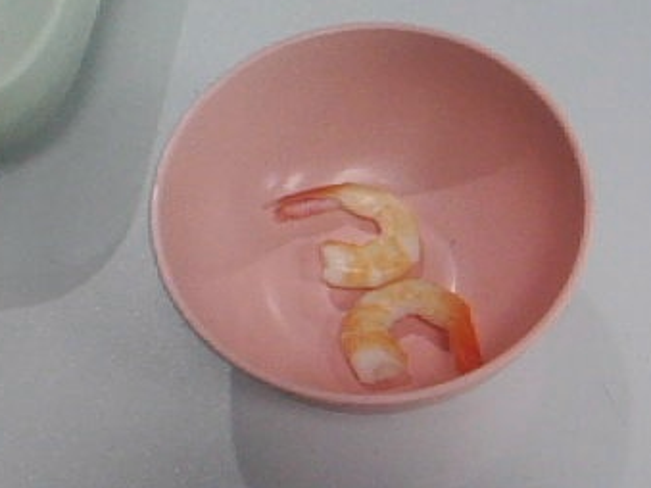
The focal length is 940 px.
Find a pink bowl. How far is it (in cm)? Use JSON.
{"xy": [413, 112], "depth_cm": 33.2}
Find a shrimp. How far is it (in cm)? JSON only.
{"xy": [375, 262], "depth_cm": 33.2}
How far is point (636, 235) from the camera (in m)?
0.349
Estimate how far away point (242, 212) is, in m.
0.330
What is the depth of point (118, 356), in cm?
33.4
